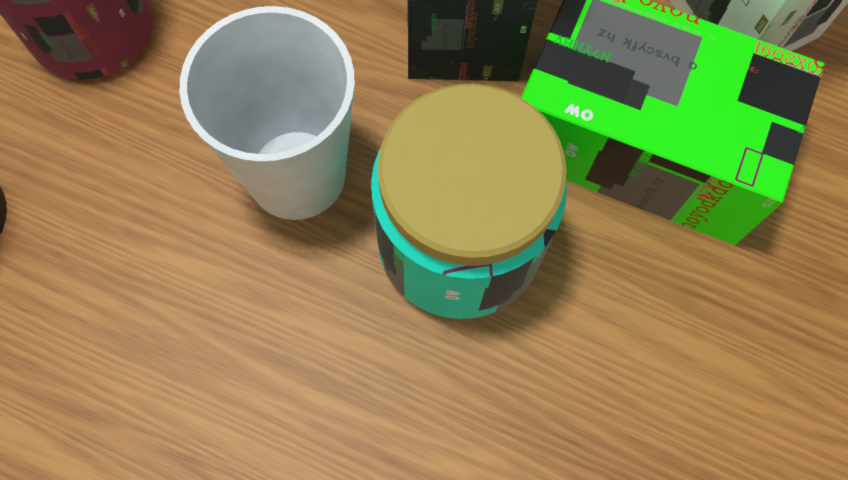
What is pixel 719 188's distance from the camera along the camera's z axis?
39.6 cm

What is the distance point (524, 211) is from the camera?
13.56 inches

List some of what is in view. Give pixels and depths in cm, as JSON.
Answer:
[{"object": "cup", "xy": [274, 106], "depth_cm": 43.1}, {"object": "jar", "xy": [467, 199], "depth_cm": 34.6}]

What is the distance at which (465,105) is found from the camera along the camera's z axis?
0.359 metres

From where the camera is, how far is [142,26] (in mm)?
458

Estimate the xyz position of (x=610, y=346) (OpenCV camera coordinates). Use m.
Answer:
(0.091, 0.052, 0.425)

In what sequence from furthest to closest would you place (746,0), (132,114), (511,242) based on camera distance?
(132,114) > (746,0) > (511,242)

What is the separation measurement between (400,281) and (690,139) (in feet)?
0.484

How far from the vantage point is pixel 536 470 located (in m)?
0.406

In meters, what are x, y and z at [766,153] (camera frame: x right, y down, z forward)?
(0.155, -0.039, 0.392)

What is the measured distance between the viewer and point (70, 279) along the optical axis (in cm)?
43.2

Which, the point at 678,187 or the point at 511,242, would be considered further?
the point at 678,187

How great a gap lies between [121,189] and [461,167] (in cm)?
19.7

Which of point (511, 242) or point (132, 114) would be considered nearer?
point (511, 242)

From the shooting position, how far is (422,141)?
1.160ft

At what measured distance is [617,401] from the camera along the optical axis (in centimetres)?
41.7

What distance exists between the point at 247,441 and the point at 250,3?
240 mm

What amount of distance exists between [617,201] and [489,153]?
12.3 centimetres
